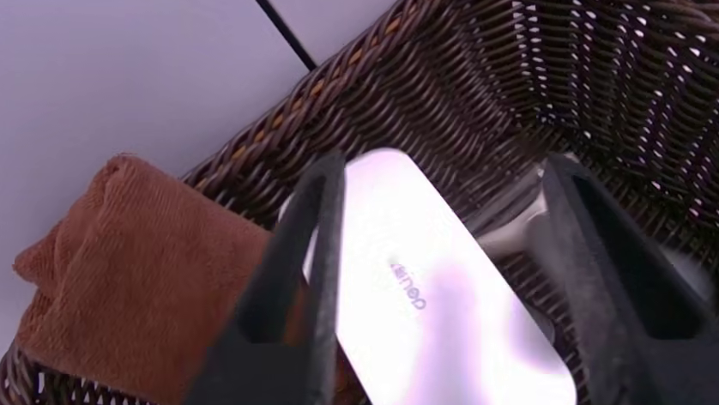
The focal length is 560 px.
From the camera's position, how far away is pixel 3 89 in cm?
19.3

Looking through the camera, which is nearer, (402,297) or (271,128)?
(402,297)

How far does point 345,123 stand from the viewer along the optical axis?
0.247m

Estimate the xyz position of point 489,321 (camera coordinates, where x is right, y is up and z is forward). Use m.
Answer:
(0.043, -0.039, 0.182)

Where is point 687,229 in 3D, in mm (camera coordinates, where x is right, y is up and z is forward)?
(147, -12, 239)

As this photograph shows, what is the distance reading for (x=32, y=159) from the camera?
0.698 feet

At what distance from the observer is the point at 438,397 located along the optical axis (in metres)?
0.176

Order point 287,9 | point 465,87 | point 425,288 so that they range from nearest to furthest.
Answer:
point 425,288, point 287,9, point 465,87

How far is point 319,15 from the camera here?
9.23 inches

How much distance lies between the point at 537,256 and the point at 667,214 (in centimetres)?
6.1

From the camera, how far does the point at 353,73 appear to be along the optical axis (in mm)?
233

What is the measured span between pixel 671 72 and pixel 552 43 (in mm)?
58

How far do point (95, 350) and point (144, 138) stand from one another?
0.090 meters

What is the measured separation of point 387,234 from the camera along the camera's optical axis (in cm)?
20.4

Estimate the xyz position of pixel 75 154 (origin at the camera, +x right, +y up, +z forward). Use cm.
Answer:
(-11.0, 1.9, 22.0)

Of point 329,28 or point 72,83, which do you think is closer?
point 72,83

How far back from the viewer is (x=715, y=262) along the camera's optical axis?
23.0 cm

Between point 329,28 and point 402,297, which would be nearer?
point 402,297

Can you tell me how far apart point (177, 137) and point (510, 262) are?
162mm

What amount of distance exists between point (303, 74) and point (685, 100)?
0.158m

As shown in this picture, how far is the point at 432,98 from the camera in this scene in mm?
264

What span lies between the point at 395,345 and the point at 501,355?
0.114ft

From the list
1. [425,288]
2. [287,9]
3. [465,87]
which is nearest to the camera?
[425,288]
